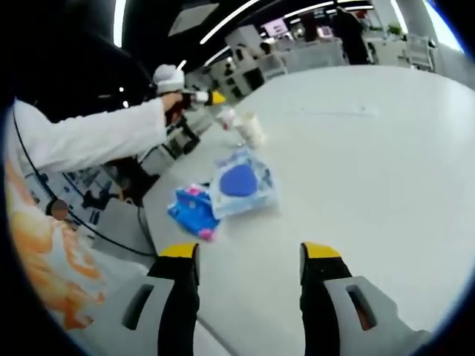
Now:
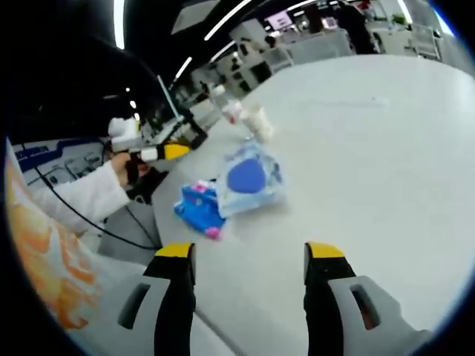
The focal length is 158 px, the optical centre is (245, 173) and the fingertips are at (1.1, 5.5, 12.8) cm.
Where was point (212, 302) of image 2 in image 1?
[208, 303]
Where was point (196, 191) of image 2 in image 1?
[190, 194]
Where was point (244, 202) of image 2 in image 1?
[237, 205]
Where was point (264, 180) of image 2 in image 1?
[256, 185]
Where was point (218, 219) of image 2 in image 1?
[212, 221]
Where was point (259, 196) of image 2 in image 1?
[251, 199]
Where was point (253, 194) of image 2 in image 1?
[245, 198]
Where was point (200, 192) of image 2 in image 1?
[193, 195]
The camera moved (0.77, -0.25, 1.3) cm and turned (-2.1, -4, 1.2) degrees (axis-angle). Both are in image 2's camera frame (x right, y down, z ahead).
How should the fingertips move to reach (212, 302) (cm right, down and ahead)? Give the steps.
Same point in image 1: (208, 303)
Lens distortion: too large to triangulate
Depth: about 18.1 cm
Right of the camera: about -5.1 cm
Down from the camera: about 20.3 cm
From the fingertips = (right, down, depth) - fingertips = (-5.1, 20.3, 18.1) - (1.1, 5.5, 12.8) = (-6.2, 14.8, 5.3) cm
Between the fingers? no
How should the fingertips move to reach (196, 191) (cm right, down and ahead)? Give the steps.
Same point in image 1: (190, 194)
Lens distortion: small
With the camera's turn undone = (190, 194) rotated by (2.1, 4, -1.2) degrees = (203, 189)
Shift in x = 203 - 196 = 7 px, too small to triangulate
Depth: about 31.1 cm
Right of the camera: about -10.0 cm
Down from the camera: about 3.7 cm
From the fingertips = (right, down, depth) - fingertips = (-10.0, 3.7, 31.1) - (1.1, 5.5, 12.8) = (-11.1, -1.8, 18.3) cm
Between the fingers? no
